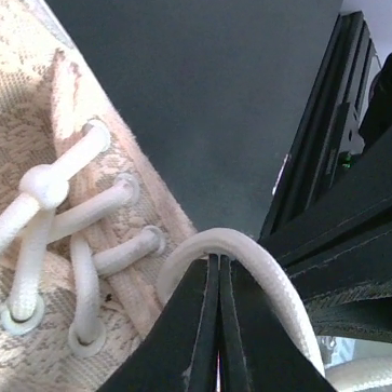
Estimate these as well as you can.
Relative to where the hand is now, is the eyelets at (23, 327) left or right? Left.
